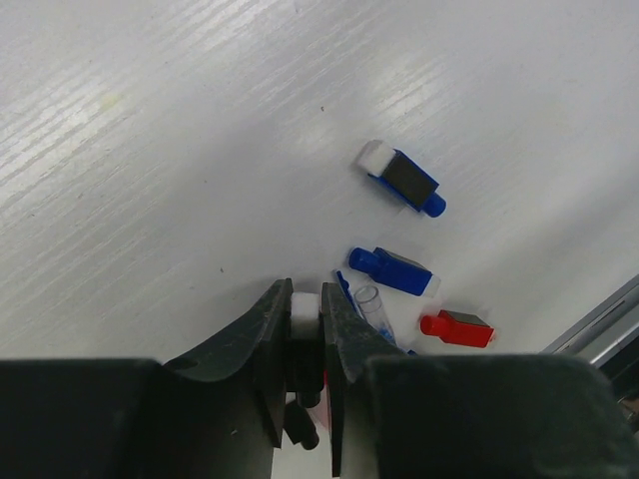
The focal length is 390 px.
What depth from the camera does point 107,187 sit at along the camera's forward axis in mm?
122

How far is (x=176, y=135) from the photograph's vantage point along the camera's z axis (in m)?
0.12

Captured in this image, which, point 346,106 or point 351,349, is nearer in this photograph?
point 351,349

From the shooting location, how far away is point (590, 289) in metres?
0.21

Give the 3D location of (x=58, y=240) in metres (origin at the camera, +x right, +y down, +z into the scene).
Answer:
(-0.084, -0.001, 0.123)

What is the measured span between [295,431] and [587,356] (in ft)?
0.60

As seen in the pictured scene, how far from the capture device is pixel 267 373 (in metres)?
0.08

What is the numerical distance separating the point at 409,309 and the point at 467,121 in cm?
8.4

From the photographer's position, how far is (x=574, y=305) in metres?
0.21

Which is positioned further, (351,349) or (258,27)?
(258,27)

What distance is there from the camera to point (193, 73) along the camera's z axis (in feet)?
0.39

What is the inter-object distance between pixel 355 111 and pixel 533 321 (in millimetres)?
152

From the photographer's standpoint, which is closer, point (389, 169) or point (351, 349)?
point (351, 349)

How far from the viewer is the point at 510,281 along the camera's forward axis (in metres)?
0.19

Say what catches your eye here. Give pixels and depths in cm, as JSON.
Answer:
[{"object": "blue cap", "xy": [433, 206], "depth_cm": 15.2}]

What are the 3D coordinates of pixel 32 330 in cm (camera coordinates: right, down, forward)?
(-9.7, 2.9, 12.9)

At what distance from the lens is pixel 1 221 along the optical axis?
0.380 feet

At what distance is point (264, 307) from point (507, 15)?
13.8 cm
